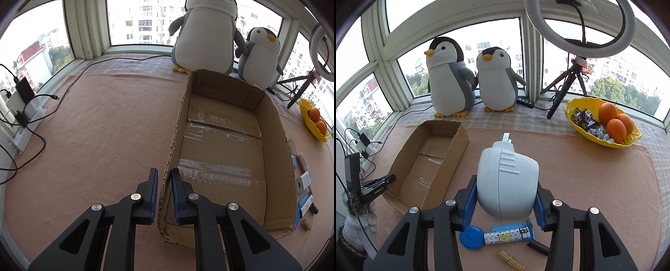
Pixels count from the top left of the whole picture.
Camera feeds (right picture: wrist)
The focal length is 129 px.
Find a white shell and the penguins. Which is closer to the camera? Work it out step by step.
White shell: pixel (507, 183), depth ≈ 8.9 cm
Penguins: pixel (449, 79), depth ≈ 34.7 cm
Compare the depths: 8.9 < 34.7
Closer to the camera: white shell
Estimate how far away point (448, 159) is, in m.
0.258
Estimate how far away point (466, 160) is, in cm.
31.5
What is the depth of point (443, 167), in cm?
24.6
